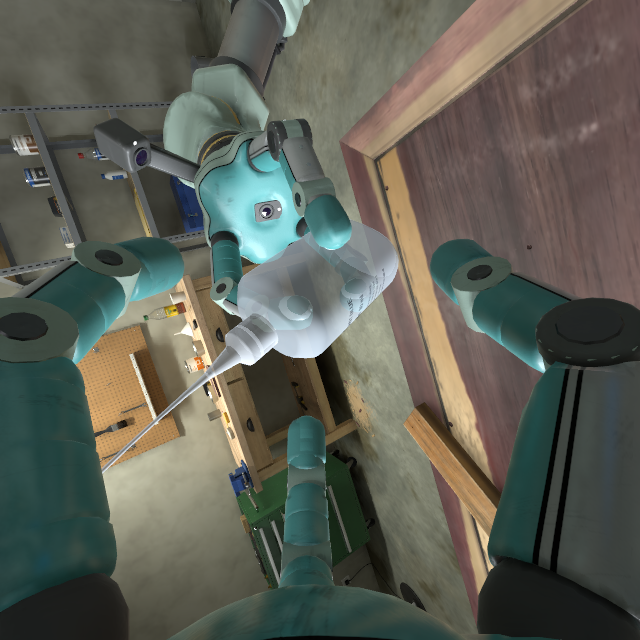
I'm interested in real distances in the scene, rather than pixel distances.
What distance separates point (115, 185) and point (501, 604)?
308.0 cm

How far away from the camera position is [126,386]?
2478 mm

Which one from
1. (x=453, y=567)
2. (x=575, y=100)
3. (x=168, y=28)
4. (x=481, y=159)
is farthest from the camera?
(x=168, y=28)

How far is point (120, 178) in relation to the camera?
2397mm

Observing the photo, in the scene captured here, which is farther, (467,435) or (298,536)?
(467,435)

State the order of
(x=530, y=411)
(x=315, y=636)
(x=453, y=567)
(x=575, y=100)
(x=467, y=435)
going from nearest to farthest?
(x=315, y=636) < (x=530, y=411) < (x=575, y=100) < (x=467, y=435) < (x=453, y=567)

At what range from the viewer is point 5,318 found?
0.206ft

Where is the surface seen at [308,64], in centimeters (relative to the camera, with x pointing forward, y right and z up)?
(181.6, -6.1, 135.7)

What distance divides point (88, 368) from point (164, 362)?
1.586 ft

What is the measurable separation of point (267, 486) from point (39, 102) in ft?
10.667

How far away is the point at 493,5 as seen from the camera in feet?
1.146

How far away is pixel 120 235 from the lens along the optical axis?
2517 mm

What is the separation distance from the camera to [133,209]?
2561 mm

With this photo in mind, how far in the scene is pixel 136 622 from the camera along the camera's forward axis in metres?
2.473

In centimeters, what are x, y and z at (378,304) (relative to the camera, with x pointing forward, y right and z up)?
(194.5, 33.3, 8.8)

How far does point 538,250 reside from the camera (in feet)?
1.266

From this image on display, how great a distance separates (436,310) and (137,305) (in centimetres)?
253.1

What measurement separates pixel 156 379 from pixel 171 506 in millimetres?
978

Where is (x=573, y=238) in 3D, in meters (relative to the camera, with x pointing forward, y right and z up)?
(0.353, 0.261, 0.084)

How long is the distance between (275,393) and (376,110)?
8.852ft

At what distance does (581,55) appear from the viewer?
303 mm

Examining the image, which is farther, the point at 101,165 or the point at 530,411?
the point at 101,165

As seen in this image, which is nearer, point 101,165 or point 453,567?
point 453,567
